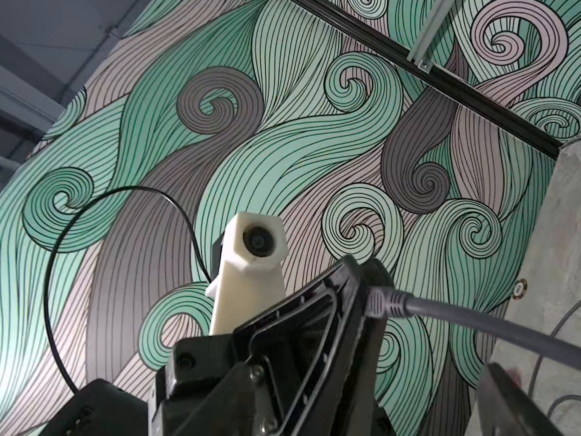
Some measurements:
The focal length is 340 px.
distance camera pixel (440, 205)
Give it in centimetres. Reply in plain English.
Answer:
Pixel (440, 205) is at a depth of 68.1 cm.
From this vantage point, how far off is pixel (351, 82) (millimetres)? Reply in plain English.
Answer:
Along the camera's viewing axis, pixel (351, 82) is 726 mm out.
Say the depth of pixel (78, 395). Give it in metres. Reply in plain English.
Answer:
The depth of pixel (78, 395) is 0.216 m.
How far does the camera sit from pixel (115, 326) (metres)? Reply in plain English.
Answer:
Pixel (115, 326) appears at a camera distance of 0.690 m.
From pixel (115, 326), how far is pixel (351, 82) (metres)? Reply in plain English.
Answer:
Measured in 3D, the distance from pixel (115, 326) to pixel (351, 82) is 0.635 m.
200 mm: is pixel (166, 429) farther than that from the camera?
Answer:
Nope.
